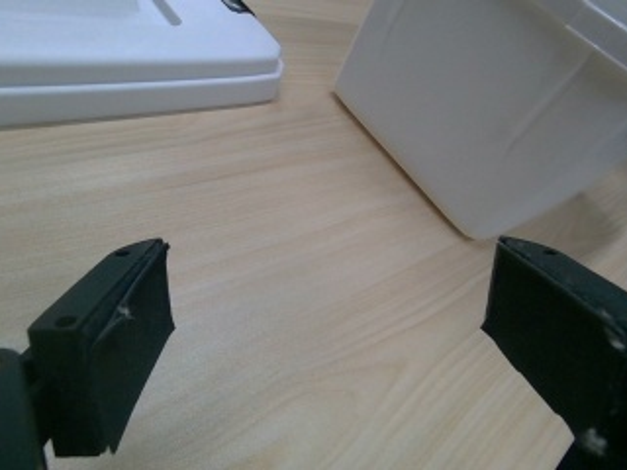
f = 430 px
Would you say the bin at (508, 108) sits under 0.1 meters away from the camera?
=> Nope
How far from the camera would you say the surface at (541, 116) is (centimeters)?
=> The depth is 23.9 centimeters.
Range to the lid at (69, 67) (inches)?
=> That's 8.1 inches.
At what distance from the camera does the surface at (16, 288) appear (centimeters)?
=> 15.7 centimeters from the camera.
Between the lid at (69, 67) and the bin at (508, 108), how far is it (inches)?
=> Looks like 9.4 inches.
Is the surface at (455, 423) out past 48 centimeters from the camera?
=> Nope
